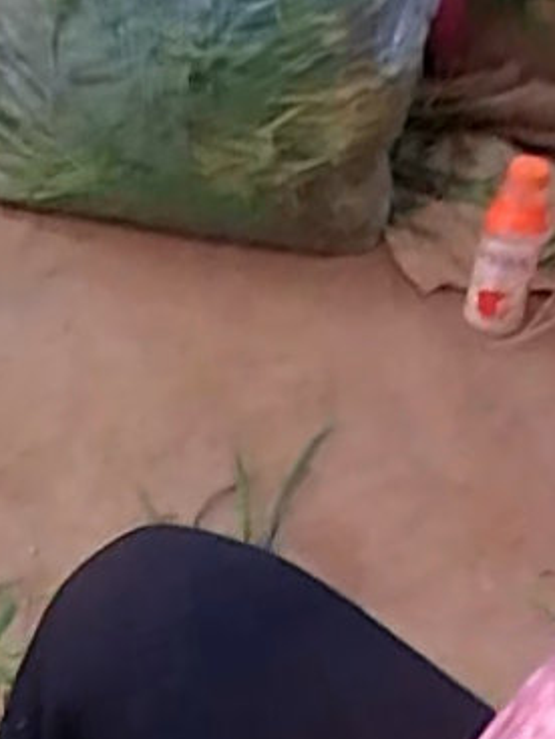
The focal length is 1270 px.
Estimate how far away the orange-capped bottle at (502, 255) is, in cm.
137.2
